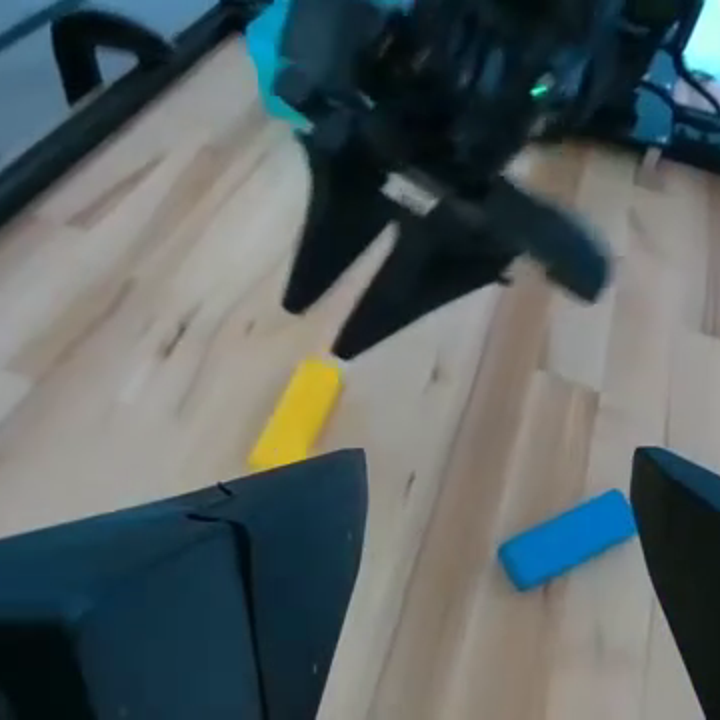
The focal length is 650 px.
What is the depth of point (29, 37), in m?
2.046
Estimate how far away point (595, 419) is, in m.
0.398
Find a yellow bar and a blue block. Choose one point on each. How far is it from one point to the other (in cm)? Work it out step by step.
Yellow bar: at (295, 413), depth ≈ 35.1 cm
Blue block: at (569, 541), depth ≈ 33.1 cm
Offset in the image plane ≈ 15.8 cm
Depth offset = 35.1 - 33.1 = 2.0 cm
Distance = √(offset in the image plane² + depth offset²) = √(15.8² + 2.0²) = 15.9 cm
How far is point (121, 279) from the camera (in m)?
0.410
